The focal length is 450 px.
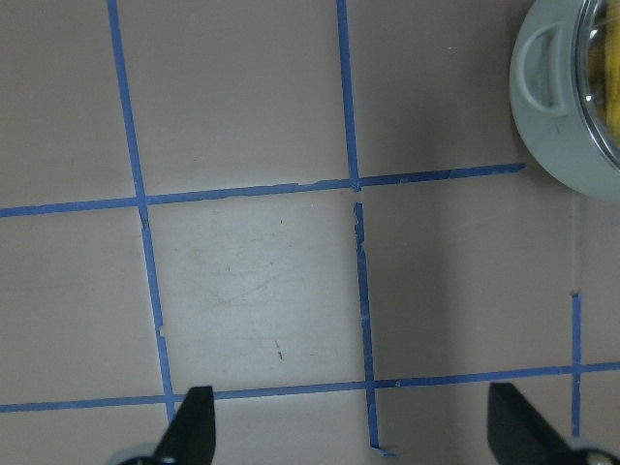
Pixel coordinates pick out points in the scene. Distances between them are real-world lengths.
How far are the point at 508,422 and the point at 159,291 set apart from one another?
0.45 m

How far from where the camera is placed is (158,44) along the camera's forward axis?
1.545ft

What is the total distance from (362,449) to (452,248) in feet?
0.87

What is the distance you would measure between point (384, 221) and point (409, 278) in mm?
72

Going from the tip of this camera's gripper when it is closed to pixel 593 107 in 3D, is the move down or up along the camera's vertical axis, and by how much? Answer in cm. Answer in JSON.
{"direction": "up", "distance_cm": 15.7}

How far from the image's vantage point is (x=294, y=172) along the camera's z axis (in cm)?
49.0

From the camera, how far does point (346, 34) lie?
46.6 cm

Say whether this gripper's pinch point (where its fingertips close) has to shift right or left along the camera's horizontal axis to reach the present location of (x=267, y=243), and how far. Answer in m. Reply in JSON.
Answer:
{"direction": "left", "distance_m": 0.062}

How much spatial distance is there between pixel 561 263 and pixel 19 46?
24.93 inches

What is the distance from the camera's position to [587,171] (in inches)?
15.12

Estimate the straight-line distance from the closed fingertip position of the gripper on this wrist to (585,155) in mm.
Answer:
323

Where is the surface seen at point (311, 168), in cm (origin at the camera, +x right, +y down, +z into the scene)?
(-0.1, -7.2, 48.9)

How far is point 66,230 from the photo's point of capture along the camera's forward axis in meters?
0.51

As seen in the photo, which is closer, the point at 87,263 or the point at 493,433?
the point at 493,433

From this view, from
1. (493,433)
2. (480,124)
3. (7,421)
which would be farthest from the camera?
(7,421)

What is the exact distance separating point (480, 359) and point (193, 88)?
1.453 feet

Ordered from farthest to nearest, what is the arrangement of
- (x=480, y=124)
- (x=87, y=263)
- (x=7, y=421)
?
1. (x=7, y=421)
2. (x=87, y=263)
3. (x=480, y=124)

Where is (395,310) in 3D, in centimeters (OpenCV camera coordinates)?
(9.5, 8.7, 51.4)

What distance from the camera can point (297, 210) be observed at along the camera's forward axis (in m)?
0.50

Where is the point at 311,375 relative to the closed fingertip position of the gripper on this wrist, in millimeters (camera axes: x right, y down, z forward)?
(-14, 108, 368)

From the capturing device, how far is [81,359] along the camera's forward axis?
20.89 inches

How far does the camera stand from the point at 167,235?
50.4 centimetres

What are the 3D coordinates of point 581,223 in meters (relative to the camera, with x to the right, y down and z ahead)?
(0.296, -0.012, 0.494)

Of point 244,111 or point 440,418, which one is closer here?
point 244,111

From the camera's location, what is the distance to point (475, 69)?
470 mm

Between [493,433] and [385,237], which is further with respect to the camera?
[385,237]

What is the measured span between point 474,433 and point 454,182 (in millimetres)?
301
